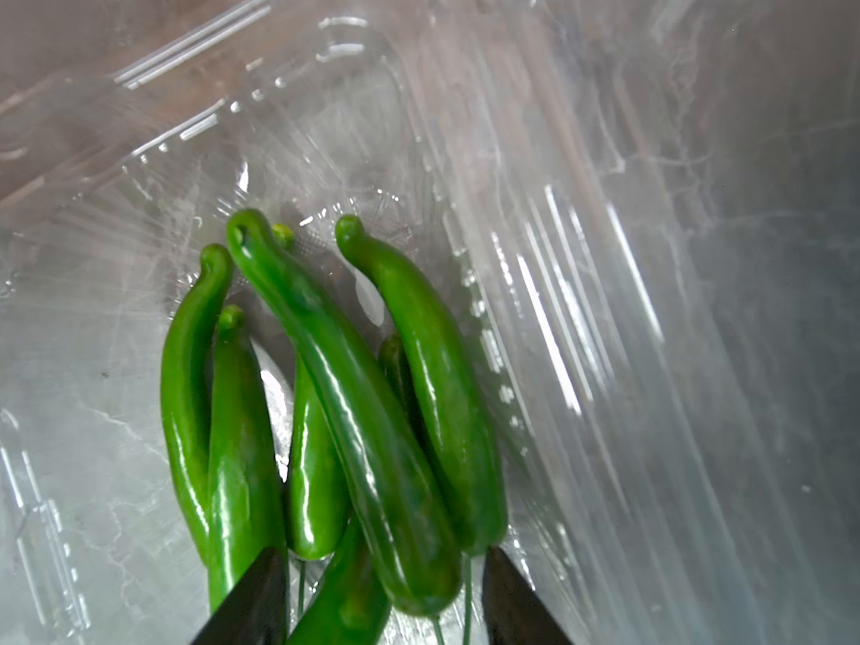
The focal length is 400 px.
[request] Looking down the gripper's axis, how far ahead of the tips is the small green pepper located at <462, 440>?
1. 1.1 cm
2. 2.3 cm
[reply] 2
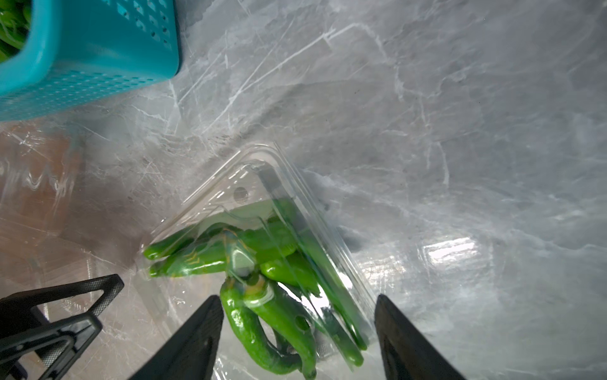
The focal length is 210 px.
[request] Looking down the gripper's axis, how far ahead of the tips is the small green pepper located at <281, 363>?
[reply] 1.6 cm
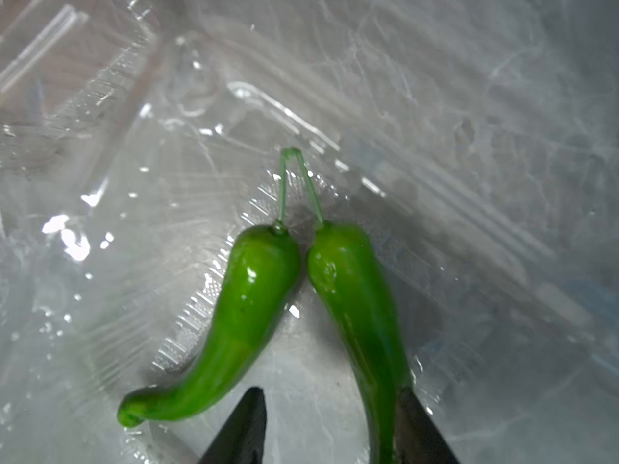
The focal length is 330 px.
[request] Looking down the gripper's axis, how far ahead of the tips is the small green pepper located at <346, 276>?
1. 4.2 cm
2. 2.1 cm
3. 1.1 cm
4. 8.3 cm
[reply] 2
